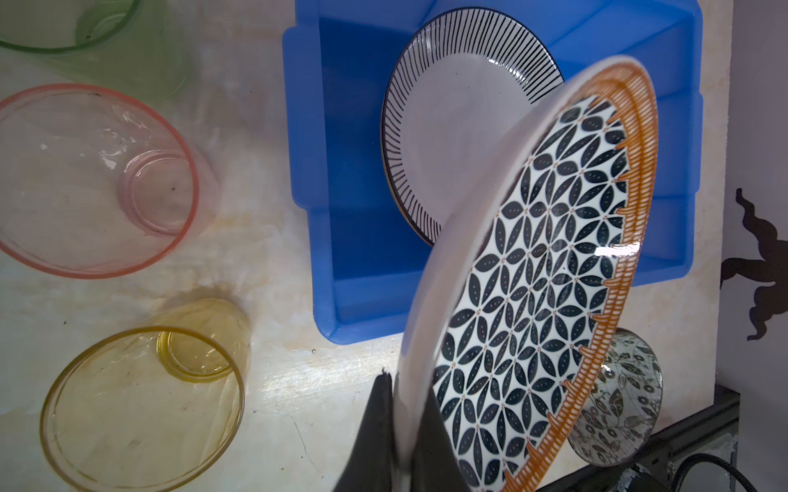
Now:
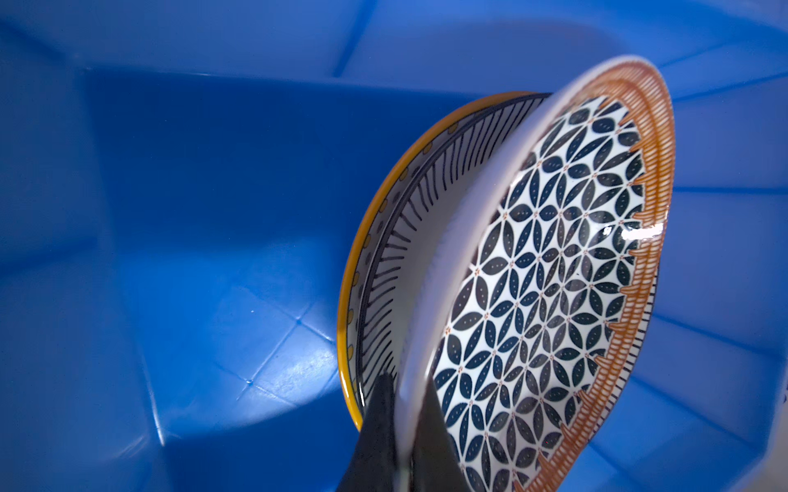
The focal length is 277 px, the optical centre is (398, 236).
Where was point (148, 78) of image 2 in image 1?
[336, 20]
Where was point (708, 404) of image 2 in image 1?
[653, 246]
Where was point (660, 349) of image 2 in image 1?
hidden
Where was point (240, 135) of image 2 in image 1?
[370, 50]
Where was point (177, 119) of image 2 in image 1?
[345, 40]
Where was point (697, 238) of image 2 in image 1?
hidden
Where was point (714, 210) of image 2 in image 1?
hidden
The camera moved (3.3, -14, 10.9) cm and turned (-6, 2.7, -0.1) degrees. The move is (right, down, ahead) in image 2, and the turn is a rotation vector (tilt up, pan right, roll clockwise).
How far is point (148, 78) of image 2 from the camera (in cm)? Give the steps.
In image 1: (336, 20)
Lens distortion: small, but non-square pixels can throw off triangulation
Depth by eye ≈ 10.6 cm
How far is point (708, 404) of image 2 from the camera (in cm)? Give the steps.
In image 1: (653, 246)
Lens distortion: small, but non-square pixels can throw off triangulation
Depth by eye ≈ 20.7 cm
